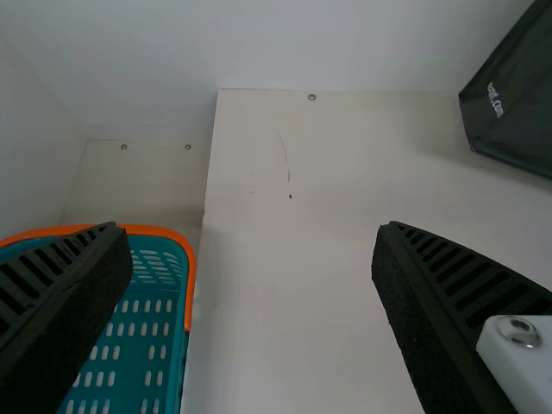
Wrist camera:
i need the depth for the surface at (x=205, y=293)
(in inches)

17.2 in

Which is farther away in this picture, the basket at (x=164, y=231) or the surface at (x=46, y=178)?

The surface at (x=46, y=178)

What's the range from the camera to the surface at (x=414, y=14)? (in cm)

48.4 cm

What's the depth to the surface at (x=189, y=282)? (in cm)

38.0 cm

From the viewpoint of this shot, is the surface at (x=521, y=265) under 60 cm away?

Yes

